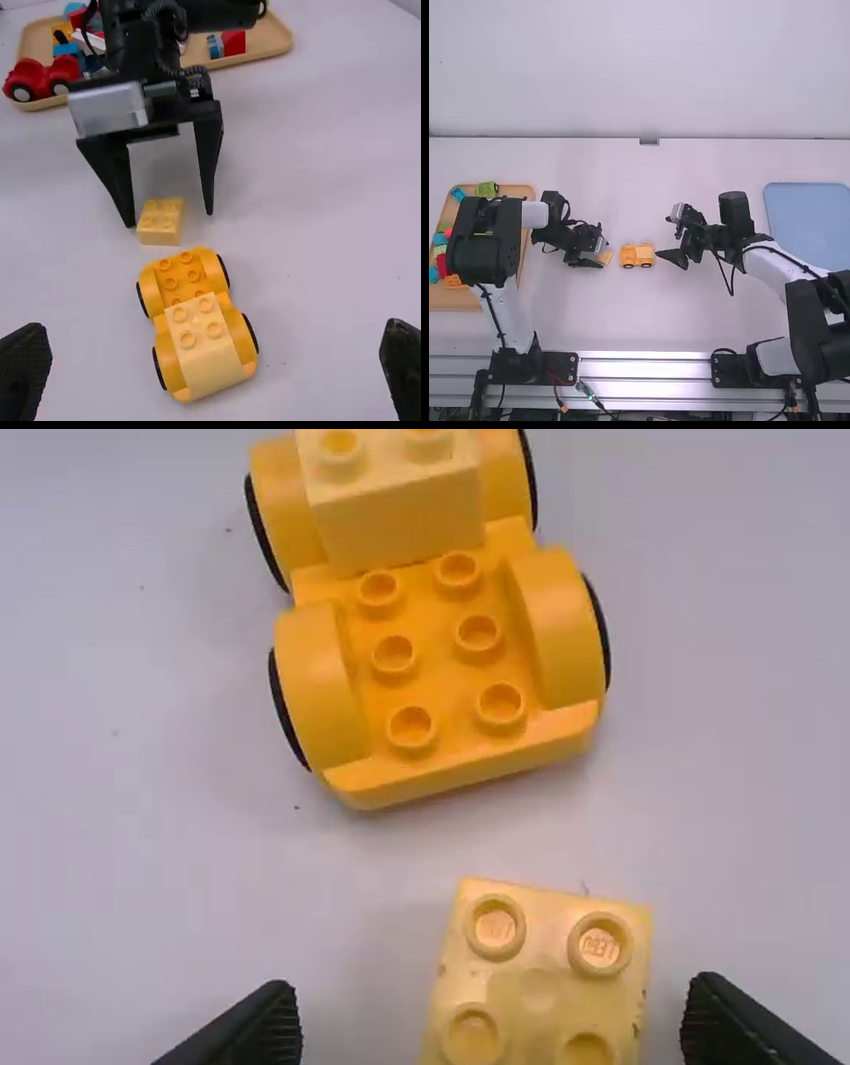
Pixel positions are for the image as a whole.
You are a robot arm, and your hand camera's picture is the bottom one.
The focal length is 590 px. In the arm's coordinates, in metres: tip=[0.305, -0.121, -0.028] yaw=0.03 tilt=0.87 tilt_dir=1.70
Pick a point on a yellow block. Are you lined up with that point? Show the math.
Yellow block: at (540, 995)
Where the gripper would land if lowered vertically: (492, 1010)
Gap right in the picture ≈ 0.008 m
Gap up in the picture ≈ 0.002 m
Picture right, in the arm's axes = (cos(yaw), sin(yaw)) = (cos(0.03), sin(0.03)) = (1.000, 0.030)
Picture up, in the arm's axes = (-sin(yaw), cos(yaw)) = (-0.030, 1.000)
Move = gap right * picture right + gap up * picture up = 0.008 * (1.000, 0.030) + 0.002 * (-0.030, 1.000) = (0.008, 0.002) m
Target = tip + move = (0.305, -0.121) + (0.008, 0.002) = (0.313, -0.119) m
Length of the move = sqrt(0.008^2 + 0.002^2) = 0.008 m
Lined up (within 0.02 m)? 0.008 < 0.02, so yes
